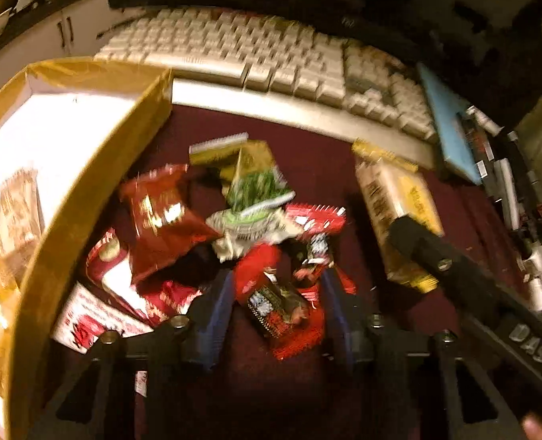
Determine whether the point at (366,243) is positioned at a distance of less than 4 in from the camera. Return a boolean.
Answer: false
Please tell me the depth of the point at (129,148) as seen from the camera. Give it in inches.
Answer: 5.4 in, roughly.
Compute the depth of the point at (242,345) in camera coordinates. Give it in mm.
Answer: 117 mm from the camera.
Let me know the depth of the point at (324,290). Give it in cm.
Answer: Approximately 10.9 cm.
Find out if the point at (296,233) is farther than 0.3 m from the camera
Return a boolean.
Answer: false
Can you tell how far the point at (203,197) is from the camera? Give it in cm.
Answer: Somewhere near 15.4 cm.
